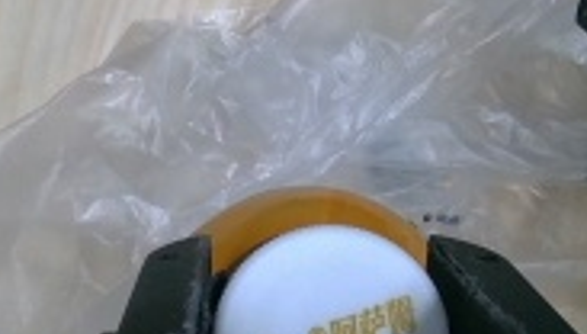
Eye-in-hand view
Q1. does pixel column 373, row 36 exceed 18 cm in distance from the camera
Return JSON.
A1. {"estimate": true}

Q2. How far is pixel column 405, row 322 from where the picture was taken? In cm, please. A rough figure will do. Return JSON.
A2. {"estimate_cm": 9}

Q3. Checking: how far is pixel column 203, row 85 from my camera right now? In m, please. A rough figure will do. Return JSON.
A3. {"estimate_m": 0.22}

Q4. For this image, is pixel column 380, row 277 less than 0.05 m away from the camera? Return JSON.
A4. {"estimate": false}

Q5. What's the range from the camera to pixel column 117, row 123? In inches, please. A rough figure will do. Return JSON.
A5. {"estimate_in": 9}

